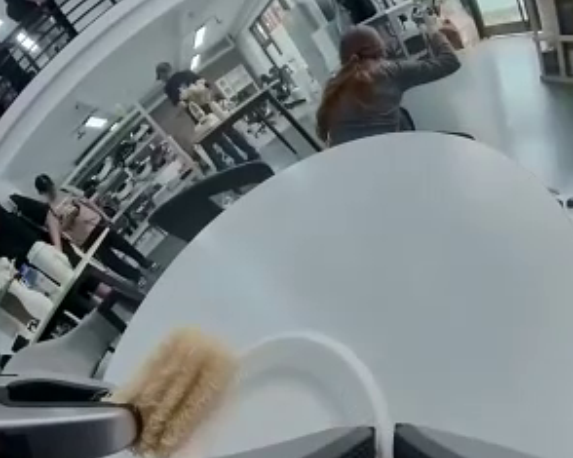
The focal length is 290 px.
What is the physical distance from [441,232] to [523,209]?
0.05m

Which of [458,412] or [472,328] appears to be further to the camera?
[472,328]

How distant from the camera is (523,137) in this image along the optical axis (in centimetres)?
118.3

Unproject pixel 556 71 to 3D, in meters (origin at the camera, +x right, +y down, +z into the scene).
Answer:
(1.628, -1.157, 1.331)

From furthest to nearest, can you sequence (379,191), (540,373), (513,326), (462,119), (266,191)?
(462,119), (266,191), (379,191), (513,326), (540,373)

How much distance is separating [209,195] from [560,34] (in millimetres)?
2153

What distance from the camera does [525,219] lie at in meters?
0.13

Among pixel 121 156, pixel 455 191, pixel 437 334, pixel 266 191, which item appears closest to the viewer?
pixel 437 334

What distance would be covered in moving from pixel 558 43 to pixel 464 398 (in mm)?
2290

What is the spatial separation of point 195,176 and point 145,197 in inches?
33.88

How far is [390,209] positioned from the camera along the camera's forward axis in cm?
21.6

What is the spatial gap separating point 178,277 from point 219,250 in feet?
0.28

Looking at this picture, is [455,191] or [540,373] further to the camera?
[455,191]

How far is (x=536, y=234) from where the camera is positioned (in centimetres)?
11.9

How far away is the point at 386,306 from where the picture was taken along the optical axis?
0.16m

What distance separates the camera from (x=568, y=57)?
120.2cm

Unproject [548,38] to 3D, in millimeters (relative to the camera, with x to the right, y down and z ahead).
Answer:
(1501, -1334, 1266)

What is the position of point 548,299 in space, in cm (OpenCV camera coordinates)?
(11.5, 2.8, 9.4)

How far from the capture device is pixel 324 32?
15.281 ft

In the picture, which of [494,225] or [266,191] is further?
[266,191]

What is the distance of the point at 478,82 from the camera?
2.01 metres

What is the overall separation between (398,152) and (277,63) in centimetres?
625.3

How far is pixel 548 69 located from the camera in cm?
138.6
